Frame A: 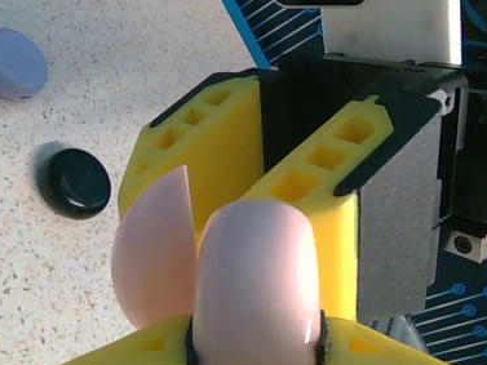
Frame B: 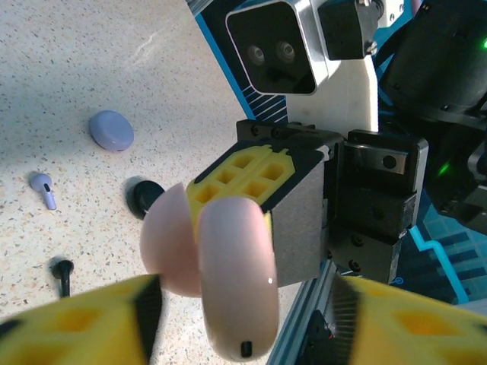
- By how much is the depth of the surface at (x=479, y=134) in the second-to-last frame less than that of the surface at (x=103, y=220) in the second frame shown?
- 14.7 cm
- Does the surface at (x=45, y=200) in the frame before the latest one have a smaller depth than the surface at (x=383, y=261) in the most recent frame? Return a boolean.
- False
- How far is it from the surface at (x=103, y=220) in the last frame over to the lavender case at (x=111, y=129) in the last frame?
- 10.2 cm
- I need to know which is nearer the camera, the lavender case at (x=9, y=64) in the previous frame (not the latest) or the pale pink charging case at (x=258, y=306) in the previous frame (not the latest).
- The pale pink charging case
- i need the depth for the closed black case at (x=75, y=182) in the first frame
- 32.7 cm
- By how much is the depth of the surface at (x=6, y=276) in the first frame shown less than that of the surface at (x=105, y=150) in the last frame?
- 4.8 cm
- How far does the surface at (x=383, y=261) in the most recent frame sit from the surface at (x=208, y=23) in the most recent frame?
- 78.3 cm
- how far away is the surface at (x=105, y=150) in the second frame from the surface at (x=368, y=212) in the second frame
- 29.3 cm
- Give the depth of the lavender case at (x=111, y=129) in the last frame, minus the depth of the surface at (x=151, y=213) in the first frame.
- 20.8 cm
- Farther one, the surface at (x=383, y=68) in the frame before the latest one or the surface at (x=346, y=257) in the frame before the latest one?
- The surface at (x=383, y=68) in the frame before the latest one
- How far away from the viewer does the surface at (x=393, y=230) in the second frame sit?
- 13.0 cm
